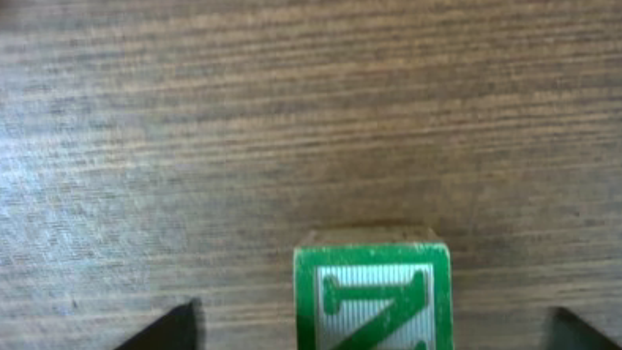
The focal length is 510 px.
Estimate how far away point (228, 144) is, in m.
0.128
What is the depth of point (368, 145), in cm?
12.8
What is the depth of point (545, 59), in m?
0.129
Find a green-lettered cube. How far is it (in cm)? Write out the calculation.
Position in the image: (374, 342)
Opposite edges: (298, 326), (451, 320)
Size in pixels = sqrt((451 - 298)^2 + (326 - 320)^2) = 153 px
True size: about 2.8 cm
Depth = focal length * true size / size in pixels = 510 * 2.8 / 153 = 9.3 cm
